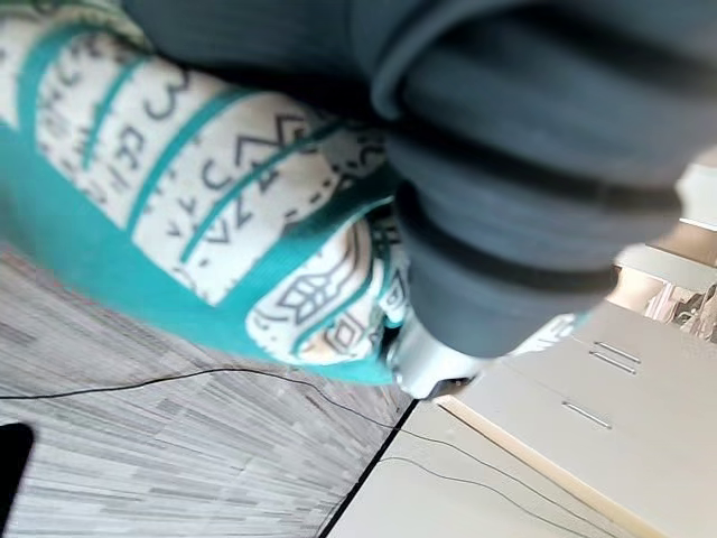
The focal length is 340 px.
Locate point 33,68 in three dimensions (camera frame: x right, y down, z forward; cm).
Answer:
(-9.1, -5.7, 9.0)

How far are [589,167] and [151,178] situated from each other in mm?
105

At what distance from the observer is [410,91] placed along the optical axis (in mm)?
68

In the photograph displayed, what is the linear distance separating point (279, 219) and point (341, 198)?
0.056ft

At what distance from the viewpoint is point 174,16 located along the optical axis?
87mm

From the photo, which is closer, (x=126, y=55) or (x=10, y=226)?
(x=126, y=55)

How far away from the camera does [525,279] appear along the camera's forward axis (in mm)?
76

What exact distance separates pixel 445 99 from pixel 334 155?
1.44 inches

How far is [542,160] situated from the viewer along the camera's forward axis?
2.53 inches

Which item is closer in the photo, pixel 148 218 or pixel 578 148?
pixel 578 148

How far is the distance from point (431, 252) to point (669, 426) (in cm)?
216.4

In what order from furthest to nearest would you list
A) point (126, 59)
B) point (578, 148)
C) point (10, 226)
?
1. point (10, 226)
2. point (126, 59)
3. point (578, 148)

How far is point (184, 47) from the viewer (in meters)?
0.088

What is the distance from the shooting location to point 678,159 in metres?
0.062

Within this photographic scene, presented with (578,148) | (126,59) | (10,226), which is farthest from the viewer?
(10,226)

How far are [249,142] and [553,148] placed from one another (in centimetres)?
6.8

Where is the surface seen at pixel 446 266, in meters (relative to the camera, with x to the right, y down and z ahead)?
(0.018, -0.003, 0.078)

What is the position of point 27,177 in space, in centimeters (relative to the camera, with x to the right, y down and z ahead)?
(-12.3, -3.7, 12.2)

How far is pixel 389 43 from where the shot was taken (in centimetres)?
6.3

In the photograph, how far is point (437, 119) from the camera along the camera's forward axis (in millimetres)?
69

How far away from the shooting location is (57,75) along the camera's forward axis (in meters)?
0.093

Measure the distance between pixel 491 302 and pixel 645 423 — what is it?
6.913 ft

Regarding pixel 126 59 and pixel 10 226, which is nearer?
pixel 126 59
